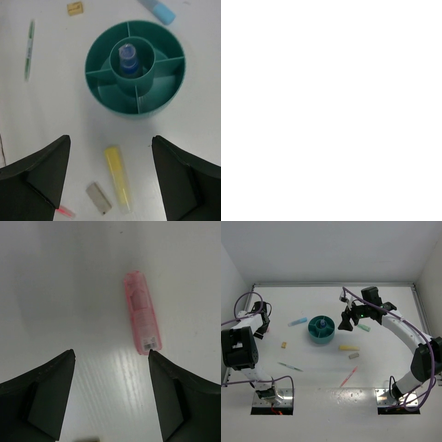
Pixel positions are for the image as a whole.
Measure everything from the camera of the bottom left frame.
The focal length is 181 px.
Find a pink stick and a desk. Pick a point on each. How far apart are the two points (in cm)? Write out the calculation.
Pink stick: at (141, 313), depth ≈ 17.8 cm
Desk: at (39, 276), depth ≈ 17.1 cm
Difference across the image ≈ 10.4 cm
Depth difference = 17.8 − 17.1 = 0.7 cm
Total distance = √(difference across the image² + depth difference²) = √(10.4² + 0.7²) = 10.4 cm
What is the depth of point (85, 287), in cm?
17.7
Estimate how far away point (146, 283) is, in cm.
18.0
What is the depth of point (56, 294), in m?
0.18
